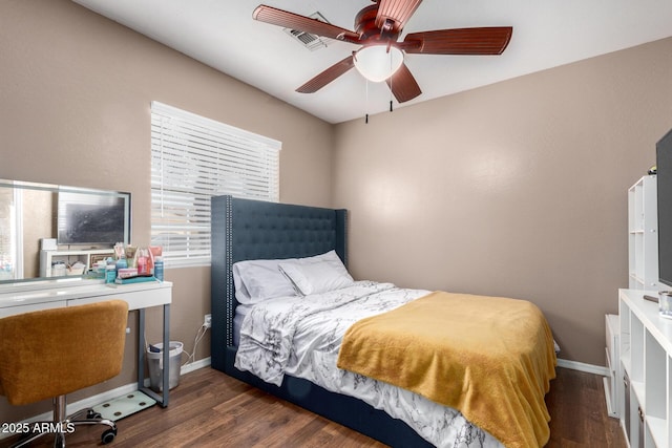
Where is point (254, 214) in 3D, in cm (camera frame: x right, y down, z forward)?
(-77, -9, 319)

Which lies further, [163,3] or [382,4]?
[163,3]

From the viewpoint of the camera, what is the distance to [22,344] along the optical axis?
1496 millimetres

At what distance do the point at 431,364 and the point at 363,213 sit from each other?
8.69ft

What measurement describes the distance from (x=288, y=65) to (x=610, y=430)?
3.50 m

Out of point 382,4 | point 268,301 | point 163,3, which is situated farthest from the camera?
point 268,301

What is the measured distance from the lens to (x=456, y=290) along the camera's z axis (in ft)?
11.4

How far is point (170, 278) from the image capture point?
9.04 ft

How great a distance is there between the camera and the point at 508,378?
151 centimetres

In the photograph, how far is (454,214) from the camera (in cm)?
351

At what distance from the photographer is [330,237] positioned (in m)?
4.17

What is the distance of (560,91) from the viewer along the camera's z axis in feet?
9.75

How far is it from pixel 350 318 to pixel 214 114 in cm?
218

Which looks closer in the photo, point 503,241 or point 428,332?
point 428,332

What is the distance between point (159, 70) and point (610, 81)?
368 centimetres

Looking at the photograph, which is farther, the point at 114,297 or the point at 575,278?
the point at 575,278

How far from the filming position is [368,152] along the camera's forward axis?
4195 millimetres

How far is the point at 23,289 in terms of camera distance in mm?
1925

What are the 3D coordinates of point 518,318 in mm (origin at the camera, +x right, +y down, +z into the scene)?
(1213, 629, 2236)

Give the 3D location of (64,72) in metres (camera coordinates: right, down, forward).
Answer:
(-1.76, -0.98, 2.18)

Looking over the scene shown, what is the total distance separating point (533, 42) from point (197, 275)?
3.33m

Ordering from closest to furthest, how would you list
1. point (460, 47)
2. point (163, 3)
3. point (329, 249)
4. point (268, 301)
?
point (460, 47) → point (163, 3) → point (268, 301) → point (329, 249)

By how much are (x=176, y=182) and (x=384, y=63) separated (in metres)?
1.92
